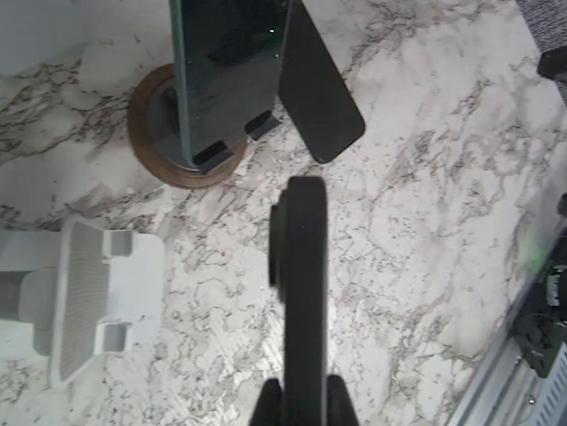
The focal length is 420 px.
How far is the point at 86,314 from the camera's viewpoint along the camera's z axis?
0.211 m

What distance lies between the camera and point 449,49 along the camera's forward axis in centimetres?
49.9

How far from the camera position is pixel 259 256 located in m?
0.346

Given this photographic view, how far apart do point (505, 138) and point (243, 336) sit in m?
0.417

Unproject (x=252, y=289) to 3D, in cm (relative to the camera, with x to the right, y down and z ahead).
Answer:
(-2.3, 5.4, 34.1)

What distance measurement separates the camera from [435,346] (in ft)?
1.415

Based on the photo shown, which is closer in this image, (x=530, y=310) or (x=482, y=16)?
(x=530, y=310)

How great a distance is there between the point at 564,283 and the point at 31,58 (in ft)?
1.903

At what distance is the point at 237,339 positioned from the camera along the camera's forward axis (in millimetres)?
332

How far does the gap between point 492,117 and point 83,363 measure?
51.4 centimetres

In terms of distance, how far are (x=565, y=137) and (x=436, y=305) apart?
1.226ft

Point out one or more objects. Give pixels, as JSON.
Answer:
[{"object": "white plastic phone stand", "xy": [98, 297]}]

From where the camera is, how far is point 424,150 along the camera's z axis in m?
0.455

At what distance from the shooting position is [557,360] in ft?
1.726

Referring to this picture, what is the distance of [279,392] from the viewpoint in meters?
0.091

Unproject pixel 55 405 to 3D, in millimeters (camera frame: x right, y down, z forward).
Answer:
(-136, 106, 272)

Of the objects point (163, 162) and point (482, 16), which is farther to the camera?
point (482, 16)

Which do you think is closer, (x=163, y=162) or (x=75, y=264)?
(x=75, y=264)
